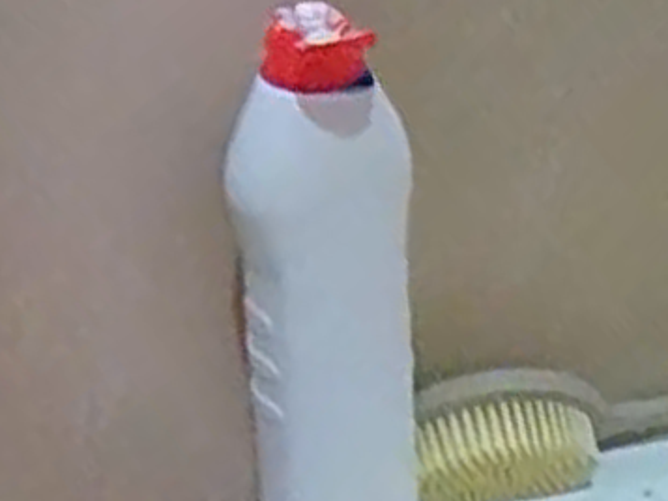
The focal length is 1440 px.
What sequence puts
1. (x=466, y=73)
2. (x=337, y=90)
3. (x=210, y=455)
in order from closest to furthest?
(x=337, y=90) < (x=466, y=73) < (x=210, y=455)

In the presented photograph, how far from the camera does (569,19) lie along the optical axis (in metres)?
0.592

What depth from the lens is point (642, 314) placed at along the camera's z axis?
0.665 metres

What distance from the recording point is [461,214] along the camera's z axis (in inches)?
24.48

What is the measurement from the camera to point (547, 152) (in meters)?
0.621

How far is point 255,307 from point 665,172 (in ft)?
0.705

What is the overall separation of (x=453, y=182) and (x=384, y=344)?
88 mm

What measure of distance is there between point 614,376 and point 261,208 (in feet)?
0.800

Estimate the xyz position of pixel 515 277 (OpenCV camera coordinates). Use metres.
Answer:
(0.082, 0.012, 0.644)

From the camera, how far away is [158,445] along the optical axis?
653mm

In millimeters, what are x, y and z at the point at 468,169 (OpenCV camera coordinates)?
(57, -35, 612)

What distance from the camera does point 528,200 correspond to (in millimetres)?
629

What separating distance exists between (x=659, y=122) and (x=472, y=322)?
12.2 centimetres

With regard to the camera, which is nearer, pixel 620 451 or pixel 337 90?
pixel 337 90

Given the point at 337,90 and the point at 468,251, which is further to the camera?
the point at 468,251

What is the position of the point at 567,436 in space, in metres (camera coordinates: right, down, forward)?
(0.101, 0.081, 0.618)

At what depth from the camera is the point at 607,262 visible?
652mm

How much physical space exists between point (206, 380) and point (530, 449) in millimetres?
146

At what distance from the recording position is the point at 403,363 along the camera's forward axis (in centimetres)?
57.6

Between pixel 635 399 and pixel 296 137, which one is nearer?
pixel 296 137

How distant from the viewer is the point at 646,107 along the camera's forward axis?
0.624m

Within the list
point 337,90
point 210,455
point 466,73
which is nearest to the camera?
point 337,90

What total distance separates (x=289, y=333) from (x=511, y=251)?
0.457ft
